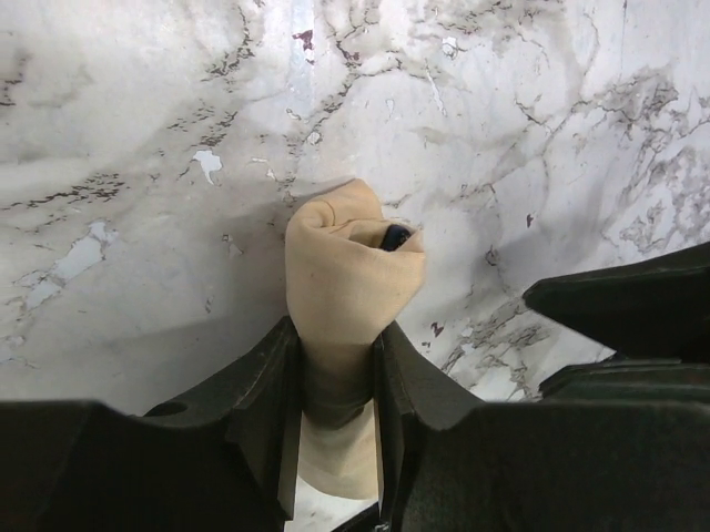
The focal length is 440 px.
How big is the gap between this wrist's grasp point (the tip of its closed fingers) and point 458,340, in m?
0.097

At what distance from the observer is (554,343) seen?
0.967 ft

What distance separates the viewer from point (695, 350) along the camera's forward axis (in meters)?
0.184

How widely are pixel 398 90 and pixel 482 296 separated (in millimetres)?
116

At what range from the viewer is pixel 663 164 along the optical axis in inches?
12.47

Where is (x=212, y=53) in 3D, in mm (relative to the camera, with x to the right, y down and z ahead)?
(-39, -58, 115)

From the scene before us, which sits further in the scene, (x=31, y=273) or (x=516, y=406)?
(x=31, y=273)

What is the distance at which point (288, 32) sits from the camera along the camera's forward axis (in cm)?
12.5

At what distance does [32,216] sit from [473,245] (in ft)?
0.555

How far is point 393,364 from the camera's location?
3.84 inches

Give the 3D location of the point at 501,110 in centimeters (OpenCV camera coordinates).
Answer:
(6.3, -7.1, 19.1)

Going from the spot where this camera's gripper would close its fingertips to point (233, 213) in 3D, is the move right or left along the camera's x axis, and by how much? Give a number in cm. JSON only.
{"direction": "left", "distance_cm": 3.1}

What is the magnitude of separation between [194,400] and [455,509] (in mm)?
49

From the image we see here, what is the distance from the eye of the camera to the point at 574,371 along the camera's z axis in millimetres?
140

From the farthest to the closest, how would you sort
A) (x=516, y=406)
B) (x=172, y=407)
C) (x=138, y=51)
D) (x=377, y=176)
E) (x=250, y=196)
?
(x=377, y=176)
(x=250, y=196)
(x=138, y=51)
(x=172, y=407)
(x=516, y=406)

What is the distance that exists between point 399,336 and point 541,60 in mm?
157

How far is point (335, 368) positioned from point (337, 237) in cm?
3.8

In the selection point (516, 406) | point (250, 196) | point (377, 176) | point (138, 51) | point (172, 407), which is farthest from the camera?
point (377, 176)

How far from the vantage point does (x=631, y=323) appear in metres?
0.177

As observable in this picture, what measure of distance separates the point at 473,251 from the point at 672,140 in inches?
8.67

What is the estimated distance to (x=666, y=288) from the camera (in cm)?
16.4

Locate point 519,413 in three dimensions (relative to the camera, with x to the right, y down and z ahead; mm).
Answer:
(12, 11, 33)

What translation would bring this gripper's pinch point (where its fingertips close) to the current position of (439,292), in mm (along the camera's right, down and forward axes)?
(45, -9, 54)

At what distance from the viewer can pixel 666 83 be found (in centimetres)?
28.0

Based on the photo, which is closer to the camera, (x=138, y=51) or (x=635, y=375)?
(x=138, y=51)

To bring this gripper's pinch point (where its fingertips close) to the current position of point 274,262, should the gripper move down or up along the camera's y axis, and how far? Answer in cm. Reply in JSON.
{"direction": "up", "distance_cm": 2.2}

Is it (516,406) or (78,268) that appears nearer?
(516,406)
